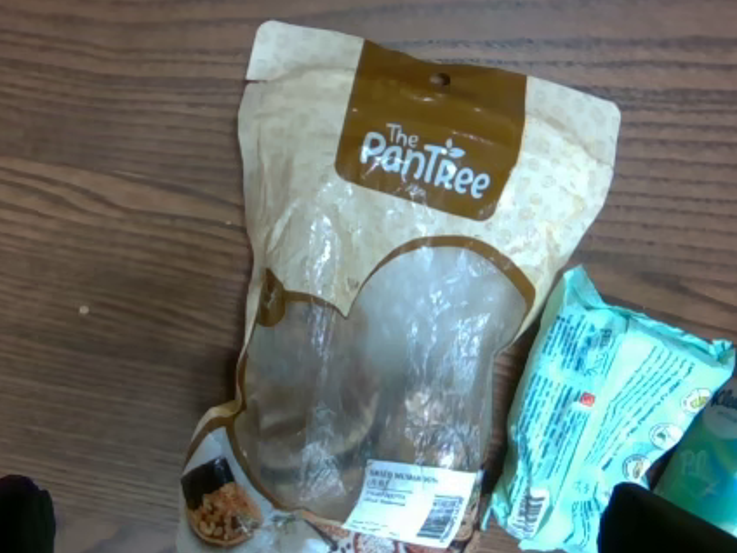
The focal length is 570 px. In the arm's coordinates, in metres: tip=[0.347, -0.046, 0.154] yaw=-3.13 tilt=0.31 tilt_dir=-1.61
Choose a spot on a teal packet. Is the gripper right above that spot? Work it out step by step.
Teal packet: pixel (623, 376)
Spot straight below the gripper: (311, 353)
Offset right in the image ≈ 0.125 m
Offset up in the image ≈ -0.010 m
Image right, in the arm's axes = (cos(yaw), sin(yaw)) = (cos(-3.13), sin(-3.13)) = (-1.000, -0.012)
Image up, in the arm's axes = (-sin(yaw), cos(yaw)) = (0.012, -1.000)
Move = offset right × image right + offset up × image up = 0.125 × (-1.000, -0.012) + (-0.010) × (0.012, -1.000) = (-0.125, 0.009) m
Goal = tip + move = (0.347, -0.046) + (-0.125, 0.009) = (0.222, -0.037) m
Length of the move = √((-0.125)² + 0.009²) = 0.125 m
Lined up (within 0.02 m)? 0.125 ≥ 0.02, so no
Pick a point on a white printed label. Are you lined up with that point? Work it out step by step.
White printed label: pixel (411, 506)
Spot straight below the gripper: (311, 353)
Offset right in the image ≈ 0.041 m
Offset up in the image ≈ -0.065 m
Image right, in the arm's axes = (cos(yaw), sin(yaw)) = (cos(-3.13), sin(-3.13)) = (-1.000, -0.012)
Image up, in the arm's axes = (-sin(yaw), cos(yaw)) = (0.012, -1.000)
Move = offset right × image right + offset up × image up = 0.041 × (-1.000, -0.012) + (-0.065) × (0.012, -1.000) = (-0.042, 0.065) m
Goal = tip + move = (0.347, -0.046) + (-0.042, 0.065) = (0.305, 0.019) m
Length of the move = √((-0.042)² + 0.065²) = 0.077 m
Lined up (within 0.02 m)? 0.077 ≥ 0.02, so no
